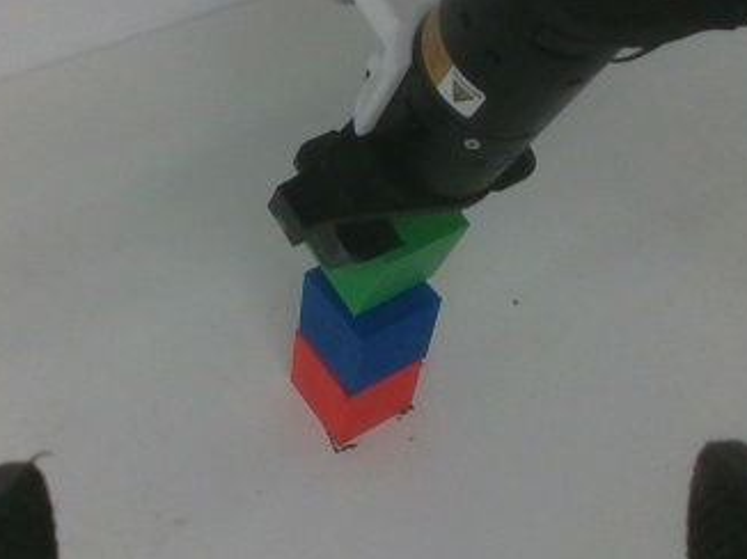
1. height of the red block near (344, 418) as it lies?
4.6 centimeters.
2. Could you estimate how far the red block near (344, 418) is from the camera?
55.1 centimeters.
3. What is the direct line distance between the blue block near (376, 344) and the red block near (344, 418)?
6.8 centimeters.
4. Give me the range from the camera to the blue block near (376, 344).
50.0 centimeters.
